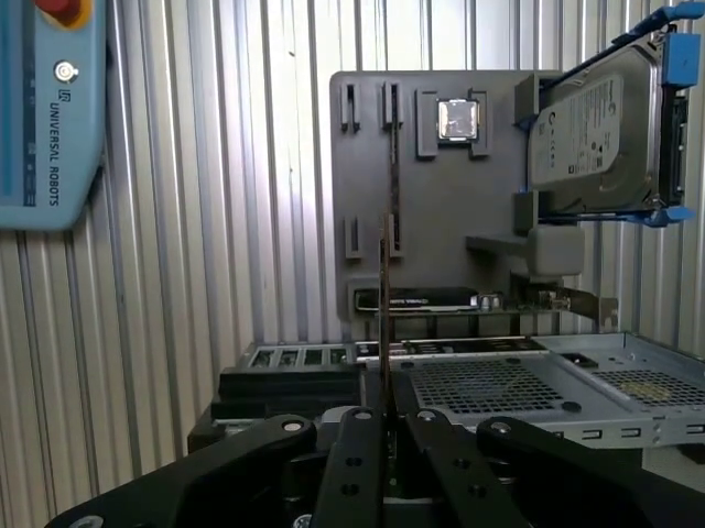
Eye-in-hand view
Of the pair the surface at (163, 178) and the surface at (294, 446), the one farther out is the surface at (163, 178).
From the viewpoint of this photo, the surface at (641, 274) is 41 centimetres away.
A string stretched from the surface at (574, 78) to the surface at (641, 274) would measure 21 centimetres.
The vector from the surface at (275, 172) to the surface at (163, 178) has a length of 10 centimetres.
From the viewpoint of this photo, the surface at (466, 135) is 37 centimetres away.
